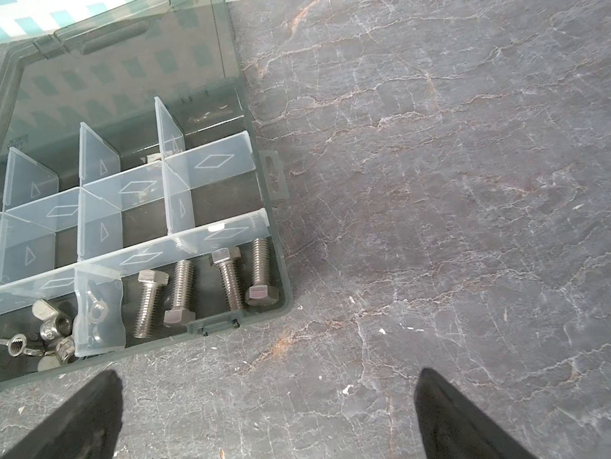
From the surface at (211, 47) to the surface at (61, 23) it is 28 centimeters.
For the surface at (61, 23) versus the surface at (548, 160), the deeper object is the surface at (61, 23).
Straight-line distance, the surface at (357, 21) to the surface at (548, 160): 22 centimeters.
